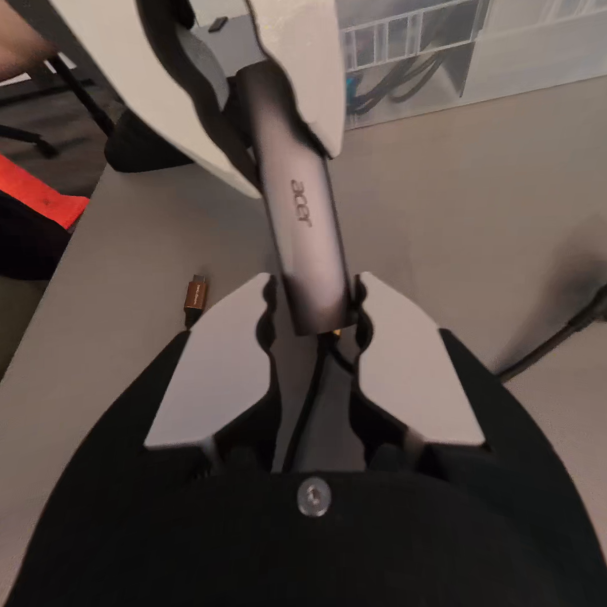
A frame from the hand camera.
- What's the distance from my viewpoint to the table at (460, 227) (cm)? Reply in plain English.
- The estimated depth of the table at (460, 227) from the camera is 19.1 cm.
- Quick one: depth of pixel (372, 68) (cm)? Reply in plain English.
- Pixel (372, 68) has a depth from the camera of 21.6 cm.
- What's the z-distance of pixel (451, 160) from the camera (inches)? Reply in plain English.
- The camera is separated from pixel (451, 160) by 8.7 in.
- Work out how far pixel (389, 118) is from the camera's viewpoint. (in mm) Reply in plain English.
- In this image, the depth of pixel (389, 118) is roughly 256 mm.
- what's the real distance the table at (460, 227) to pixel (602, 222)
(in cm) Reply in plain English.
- As the crow flies, the table at (460, 227) to pixel (602, 222) is 8.1 cm.
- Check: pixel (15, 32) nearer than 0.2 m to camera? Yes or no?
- No
